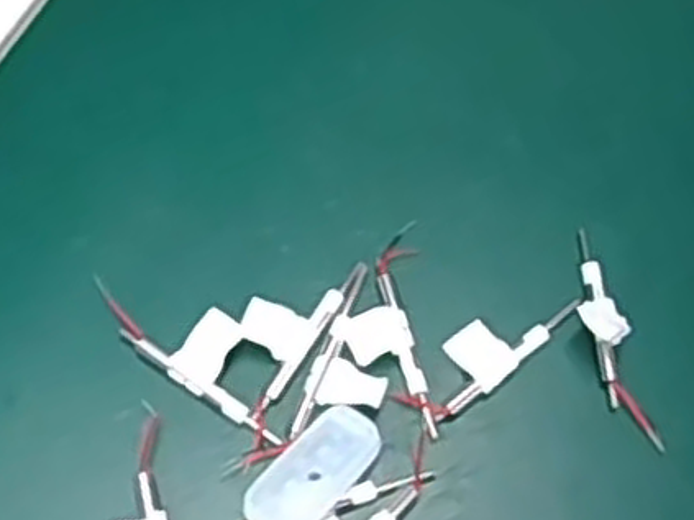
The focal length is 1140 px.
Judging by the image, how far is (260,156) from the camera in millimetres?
376

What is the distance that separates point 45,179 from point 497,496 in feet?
0.560

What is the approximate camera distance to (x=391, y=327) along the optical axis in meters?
0.342

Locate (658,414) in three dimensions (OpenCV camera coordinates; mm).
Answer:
(93, 46, 338)

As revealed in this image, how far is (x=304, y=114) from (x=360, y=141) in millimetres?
22

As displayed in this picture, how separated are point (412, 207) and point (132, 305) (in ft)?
0.308

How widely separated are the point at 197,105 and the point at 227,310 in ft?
0.270

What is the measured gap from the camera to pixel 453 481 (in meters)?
0.326

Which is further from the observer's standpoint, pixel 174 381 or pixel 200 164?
pixel 200 164

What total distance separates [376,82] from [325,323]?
9.8 centimetres

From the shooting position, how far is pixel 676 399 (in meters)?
0.343

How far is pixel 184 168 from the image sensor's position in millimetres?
371

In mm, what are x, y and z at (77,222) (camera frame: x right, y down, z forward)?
(-83, -12, 357)

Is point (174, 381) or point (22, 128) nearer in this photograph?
point (174, 381)

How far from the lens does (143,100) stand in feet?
1.251

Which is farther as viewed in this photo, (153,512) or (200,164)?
(200,164)

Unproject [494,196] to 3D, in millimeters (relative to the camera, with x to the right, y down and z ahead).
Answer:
(48, -21, 370)

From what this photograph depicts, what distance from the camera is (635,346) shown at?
345 mm

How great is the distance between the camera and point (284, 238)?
0.358 meters

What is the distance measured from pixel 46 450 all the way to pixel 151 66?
13.7 centimetres

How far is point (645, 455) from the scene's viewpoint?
1.091ft
